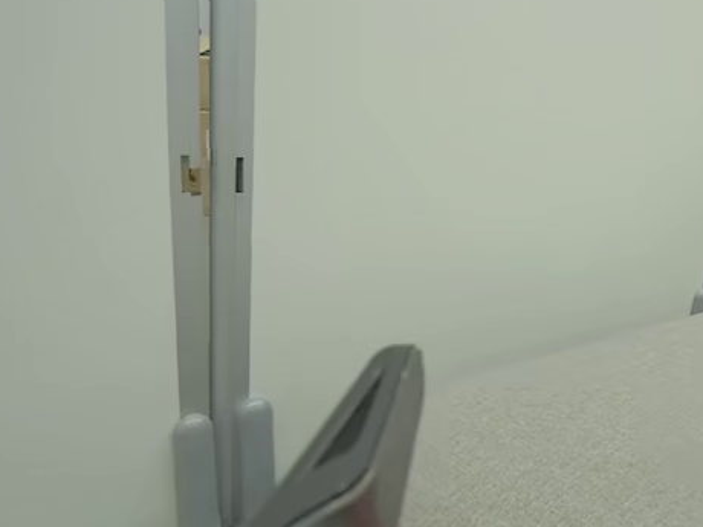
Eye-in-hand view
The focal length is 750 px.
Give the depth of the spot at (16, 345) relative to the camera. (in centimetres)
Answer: roughly 70.9 centimetres
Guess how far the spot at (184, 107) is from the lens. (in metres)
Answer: roughly 0.743 metres
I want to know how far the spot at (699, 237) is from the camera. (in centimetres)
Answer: roughly 134.2 centimetres
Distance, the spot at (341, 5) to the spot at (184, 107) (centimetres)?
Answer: roughly 19.2 centimetres
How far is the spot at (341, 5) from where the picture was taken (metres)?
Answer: roughly 0.801 metres
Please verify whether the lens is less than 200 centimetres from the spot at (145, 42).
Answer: yes
